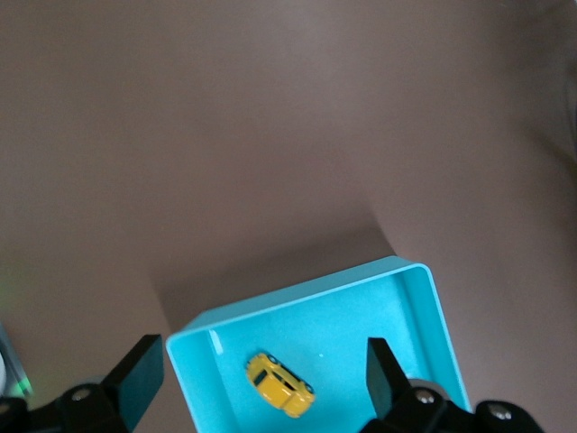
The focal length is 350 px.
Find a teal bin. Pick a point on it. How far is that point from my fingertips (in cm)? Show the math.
Where the fingertips would meet: at (267, 345), depth ≈ 16.4 cm
Teal bin: at (315, 324), depth ≈ 50.3 cm
Forward = object depth - fingertip depth = 50.3 - 16.4 = 33.9 cm
Right of the fingertips ≈ 4.7 cm
Down from the fingertips ≈ 9.4 cm
Total distance = √(forward² + right² + down²) = √(33.9² + 4.7² + 9.4²) = 35.5 cm
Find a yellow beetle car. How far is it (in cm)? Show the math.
Position in the image: (285, 391)
Edge pixels: (249, 361), (308, 409)
Size in pixels = √((308 - 249)² + (409 - 361)²) = 76 px
Actual size ≈ 10.5 cm
Distance = focal length · actual size / size in pixels = 350 · 10.5 / 76 = 48.4 cm
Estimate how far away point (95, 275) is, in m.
0.510
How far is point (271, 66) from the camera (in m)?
0.473
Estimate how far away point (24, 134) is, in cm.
49.5
